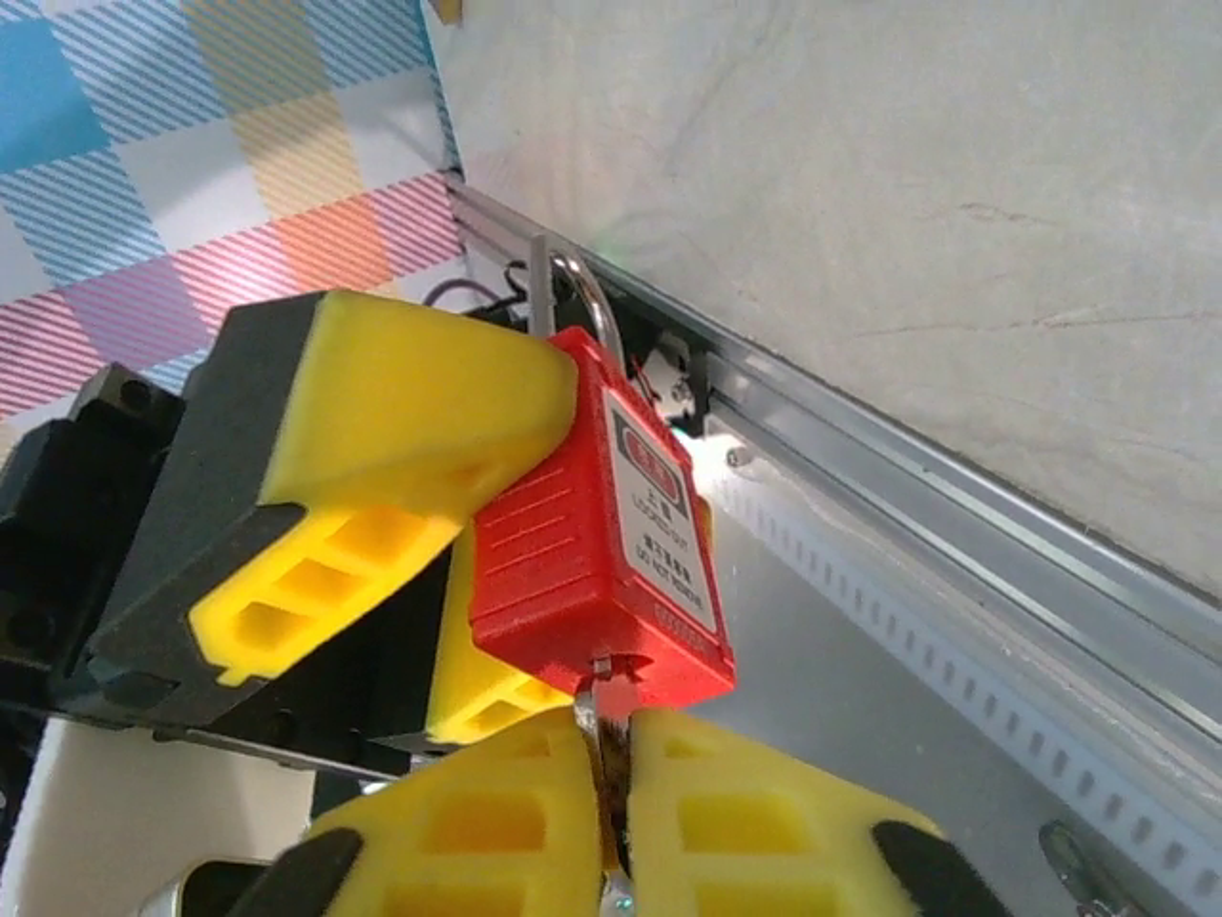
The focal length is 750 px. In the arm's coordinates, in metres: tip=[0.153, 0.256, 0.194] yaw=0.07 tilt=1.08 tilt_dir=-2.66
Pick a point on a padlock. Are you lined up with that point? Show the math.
Padlock: pixel (592, 549)
Going straight down, the gripper lands at: (703, 691)
Gap right in the image ~ -0.012 m
Gap up in the image ~ 0.022 m
Image right, in the arm's axes = (cos(yaw), sin(yaw)) = (cos(0.07), sin(0.07)) = (0.998, 0.070)
Image up, in the arm's axes = (-sin(yaw), cos(yaw)) = (-0.070, 0.998)
Move = gap right * image right + gap up * image up = -0.012 * (0.998, 0.070) + 0.022 * (-0.070, 0.998) = (-0.014, 0.021) m
Target = tip + move = (0.153, 0.256) + (-0.014, 0.021) = (0.139, 0.277) m
Length of the move = sqrt((-0.014)**2 + 0.021**2) = 0.025 m
Lined up (within 0.02 m)? 0.025 >= 0.02, so no
